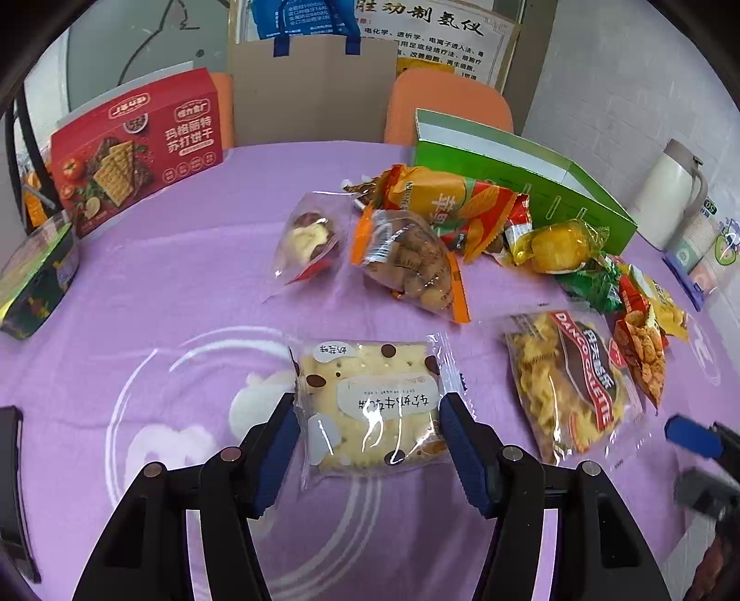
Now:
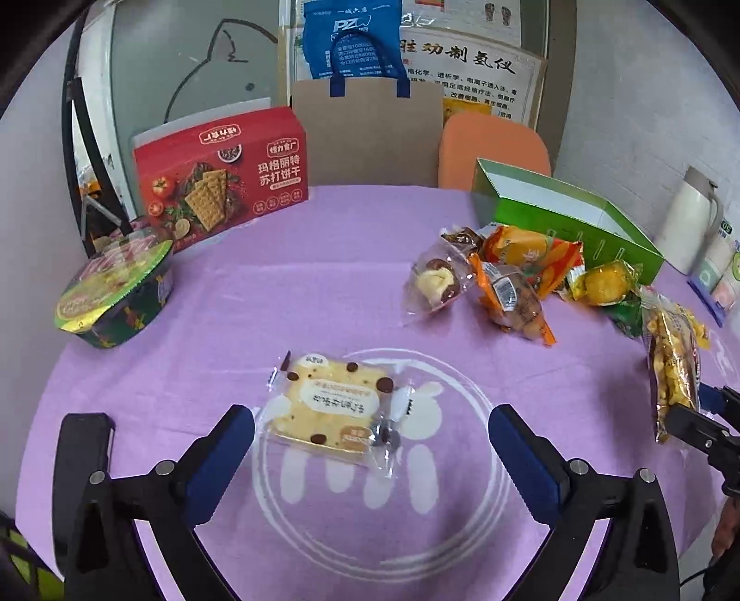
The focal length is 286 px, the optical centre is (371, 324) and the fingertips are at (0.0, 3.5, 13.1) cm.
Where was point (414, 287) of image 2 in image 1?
[282, 251]
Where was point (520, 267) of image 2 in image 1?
[427, 217]
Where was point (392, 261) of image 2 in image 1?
[283, 221]
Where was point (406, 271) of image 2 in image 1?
[281, 232]
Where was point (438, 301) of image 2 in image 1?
[304, 265]
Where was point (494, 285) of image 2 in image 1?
[373, 233]
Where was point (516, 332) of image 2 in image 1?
[411, 300]
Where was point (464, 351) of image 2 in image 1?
[337, 327]
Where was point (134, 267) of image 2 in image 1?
[38, 256]
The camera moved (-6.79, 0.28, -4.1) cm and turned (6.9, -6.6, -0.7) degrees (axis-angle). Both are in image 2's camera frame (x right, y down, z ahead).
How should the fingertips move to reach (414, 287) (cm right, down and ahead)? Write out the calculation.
Same point in image 1: (282, 251)
Lens distortion: small
Without the rotation = (282, 251) rotated by (-6.9, 6.6, 0.7) degrees = (319, 287)
Parallax in x = 319 - 414 = -95 px
Pixels from centre = 319 - 371 = -52 px
Depth = (focal length * move right - pixels from centre * move ahead) / parallax = (286 * (-6.79) - (-52) * (-4.1)) / (-95) = (-1941.94 - 213.2) / (-95) = -2155.14 / (-95) = 22.7 cm
Right of the camera = (x - centre x) * depth / focal length = (414 - 371) * 22.7 / 286 = 3.4 cm
Down from the camera = (y - centre y) * depth / focal length = (287 - 324) * 22.7 / 286 = -2.9 cm
Offset = (right, down, depth) - fingertips = (3.4, -2.9, 22.7) - (0.0, 3.5, 13.1) = (3.4, -6.4, 9.6) cm
Would closing now pinch that exact spot? no
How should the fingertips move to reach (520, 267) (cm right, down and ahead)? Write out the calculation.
Same point in image 1: (427, 217)
Lens distortion: too large to triangulate
Estimated depth ≈ 22.2 cm
Right of the camera ≈ 13.0 cm
Down from the camera ≈ -5.0 cm
Offset = (right, down, depth) - fingertips = (13.0, -5.0, 22.2) - (0.0, 3.5, 13.1) = (13.0, -8.5, 9.1) cm
Would closing now pinch that exact spot? no
